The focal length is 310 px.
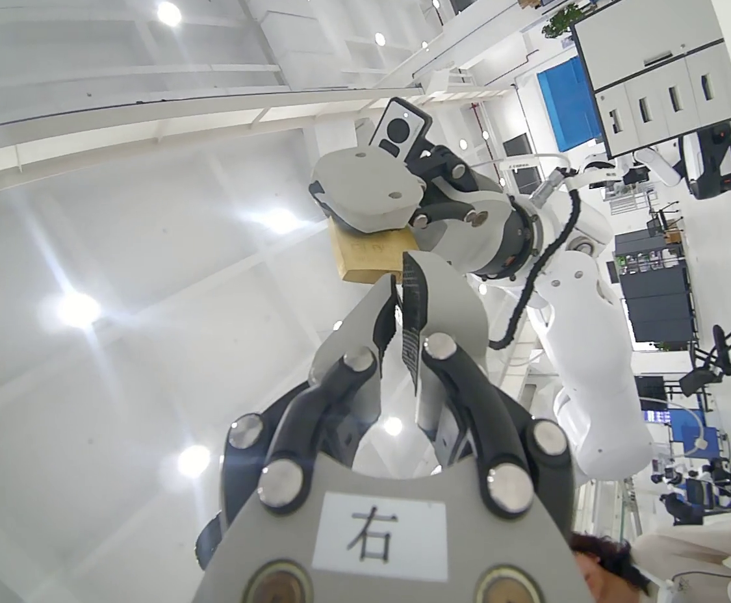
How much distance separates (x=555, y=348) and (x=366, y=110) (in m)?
4.318

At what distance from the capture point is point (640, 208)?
13.254 feet

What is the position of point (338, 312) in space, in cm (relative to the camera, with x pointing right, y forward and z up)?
(-29.7, 386.2, -11.7)

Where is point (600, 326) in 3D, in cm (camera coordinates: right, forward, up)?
(25.4, 31.9, -2.7)

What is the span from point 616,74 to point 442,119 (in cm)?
439.1

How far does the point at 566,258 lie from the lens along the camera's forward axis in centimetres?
30.6

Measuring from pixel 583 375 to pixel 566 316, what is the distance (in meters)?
0.087

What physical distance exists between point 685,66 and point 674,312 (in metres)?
3.526

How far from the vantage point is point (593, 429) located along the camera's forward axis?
402mm

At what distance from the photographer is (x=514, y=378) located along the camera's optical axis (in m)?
5.226

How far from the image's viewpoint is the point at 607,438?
15.67 inches

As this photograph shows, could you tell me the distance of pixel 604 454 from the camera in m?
0.406

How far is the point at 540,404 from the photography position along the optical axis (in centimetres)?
546.4

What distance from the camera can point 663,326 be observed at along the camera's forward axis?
356.3 cm

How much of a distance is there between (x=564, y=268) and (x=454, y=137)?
5980 mm

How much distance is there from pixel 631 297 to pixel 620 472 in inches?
178.26

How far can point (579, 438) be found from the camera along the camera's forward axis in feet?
1.368

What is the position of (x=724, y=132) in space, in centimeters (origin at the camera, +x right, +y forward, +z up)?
(168.7, 117.9, 78.1)
